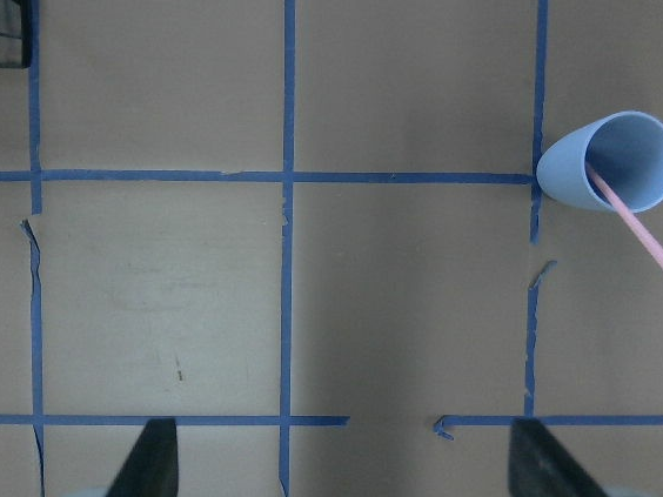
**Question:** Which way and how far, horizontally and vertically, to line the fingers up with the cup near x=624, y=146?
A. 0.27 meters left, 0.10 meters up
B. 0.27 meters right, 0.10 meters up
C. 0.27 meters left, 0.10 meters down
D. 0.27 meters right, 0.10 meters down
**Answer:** B

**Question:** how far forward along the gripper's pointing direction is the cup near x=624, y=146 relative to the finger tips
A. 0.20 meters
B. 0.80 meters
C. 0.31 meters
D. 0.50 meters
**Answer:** C

